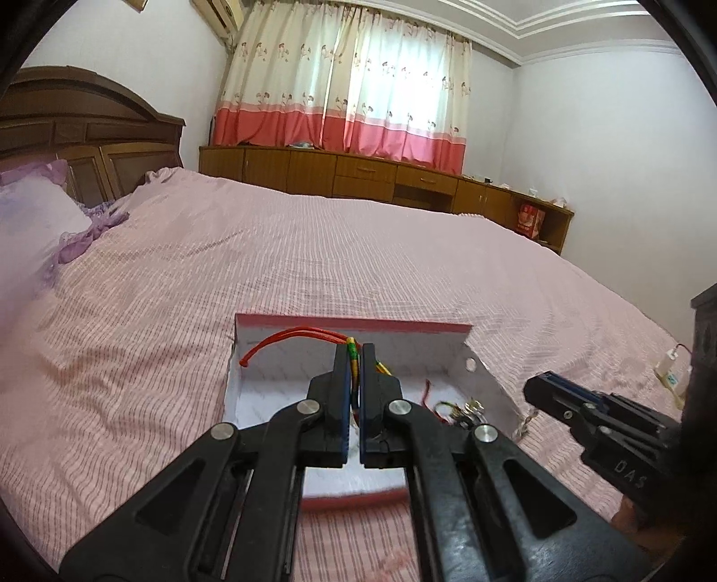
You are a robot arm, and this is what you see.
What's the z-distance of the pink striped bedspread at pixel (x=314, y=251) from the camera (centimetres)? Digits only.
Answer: 63.7
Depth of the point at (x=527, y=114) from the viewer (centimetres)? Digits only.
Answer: 205.3
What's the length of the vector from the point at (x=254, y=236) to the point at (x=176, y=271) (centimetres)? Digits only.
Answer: 25.2
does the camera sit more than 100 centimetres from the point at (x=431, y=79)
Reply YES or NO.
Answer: YES
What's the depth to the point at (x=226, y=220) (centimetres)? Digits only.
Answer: 74.1
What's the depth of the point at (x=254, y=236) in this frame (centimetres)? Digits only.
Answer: 66.6
